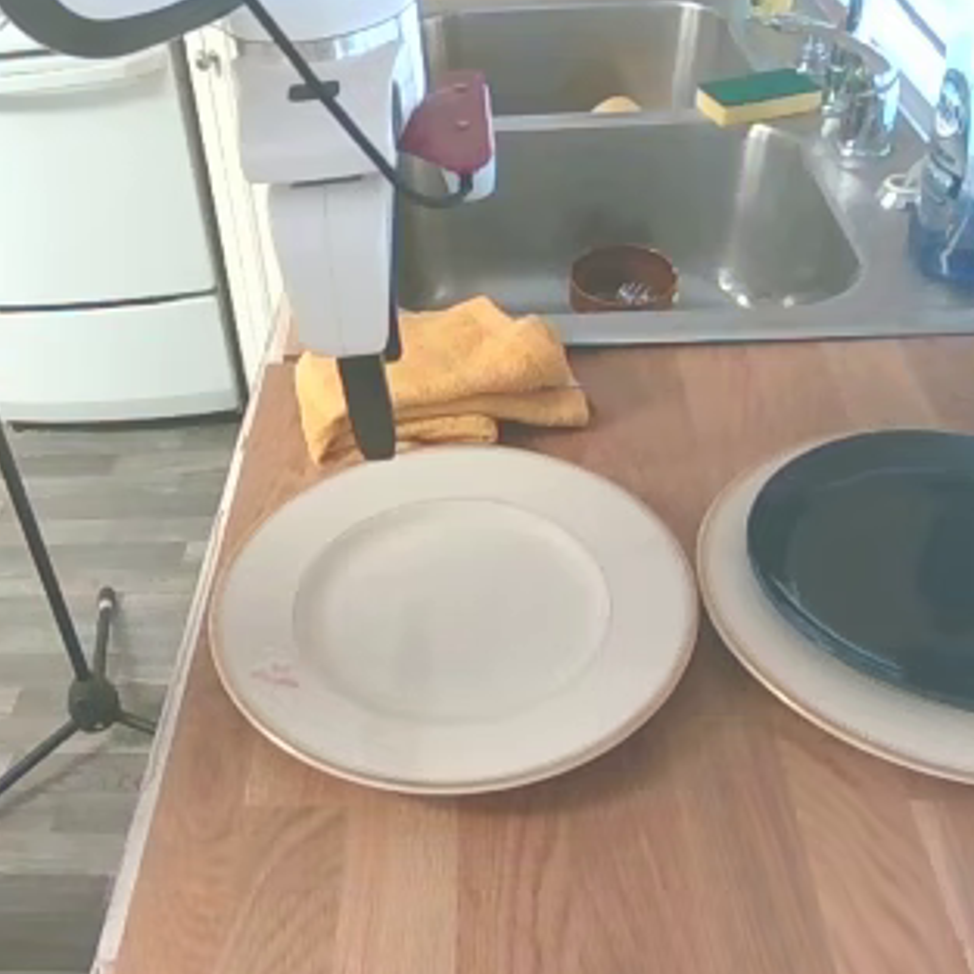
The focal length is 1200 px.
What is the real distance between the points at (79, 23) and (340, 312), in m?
0.15
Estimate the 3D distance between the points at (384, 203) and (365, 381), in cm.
11.5
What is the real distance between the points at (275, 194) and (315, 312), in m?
0.05
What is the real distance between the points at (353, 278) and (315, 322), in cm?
2.6
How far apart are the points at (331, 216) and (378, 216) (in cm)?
1.9
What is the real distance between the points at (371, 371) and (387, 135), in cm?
13.4
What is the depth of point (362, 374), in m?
0.57
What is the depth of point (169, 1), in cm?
46.5
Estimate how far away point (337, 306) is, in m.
0.51
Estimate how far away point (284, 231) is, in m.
0.49
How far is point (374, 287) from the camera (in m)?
0.50
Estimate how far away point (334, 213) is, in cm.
49.1
